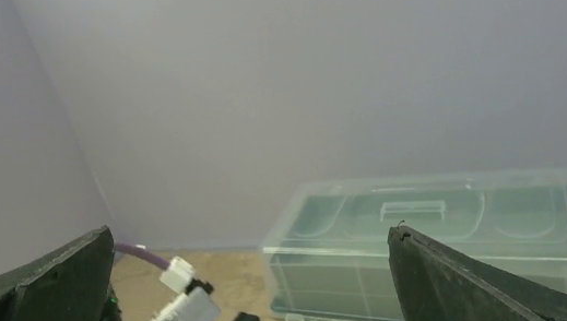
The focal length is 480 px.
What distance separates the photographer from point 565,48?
68.7 centimetres

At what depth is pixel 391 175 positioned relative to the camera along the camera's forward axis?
882 mm

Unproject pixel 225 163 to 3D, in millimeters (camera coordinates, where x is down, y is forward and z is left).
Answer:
(5, 1003, 124)

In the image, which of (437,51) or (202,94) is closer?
(437,51)

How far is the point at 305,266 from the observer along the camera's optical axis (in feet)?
2.083

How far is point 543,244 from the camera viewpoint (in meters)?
0.521

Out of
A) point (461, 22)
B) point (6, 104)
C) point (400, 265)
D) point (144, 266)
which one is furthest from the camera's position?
point (144, 266)

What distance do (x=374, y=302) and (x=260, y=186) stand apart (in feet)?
1.429

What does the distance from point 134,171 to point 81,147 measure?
0.516ft

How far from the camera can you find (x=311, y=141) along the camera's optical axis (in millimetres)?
904

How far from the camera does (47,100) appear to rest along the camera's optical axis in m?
1.058

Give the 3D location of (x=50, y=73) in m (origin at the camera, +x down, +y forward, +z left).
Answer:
(-0.200, 1.054, 0.538)

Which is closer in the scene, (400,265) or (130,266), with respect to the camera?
(400,265)

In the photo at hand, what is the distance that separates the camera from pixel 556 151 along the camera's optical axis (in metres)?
0.762

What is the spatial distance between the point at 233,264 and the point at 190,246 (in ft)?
0.536

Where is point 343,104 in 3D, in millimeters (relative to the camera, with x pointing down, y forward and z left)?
(-100, 845, -105)

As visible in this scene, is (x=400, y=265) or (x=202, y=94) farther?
(x=202, y=94)

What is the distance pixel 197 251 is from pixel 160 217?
134 mm

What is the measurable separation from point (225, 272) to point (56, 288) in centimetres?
92.5

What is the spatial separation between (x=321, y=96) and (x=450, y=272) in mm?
763

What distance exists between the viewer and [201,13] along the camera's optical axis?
0.852m

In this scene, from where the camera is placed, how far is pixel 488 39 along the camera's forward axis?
0.715 m

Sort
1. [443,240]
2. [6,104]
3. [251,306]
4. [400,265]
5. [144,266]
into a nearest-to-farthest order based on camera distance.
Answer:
[400,265] < [443,240] < [251,306] < [6,104] < [144,266]
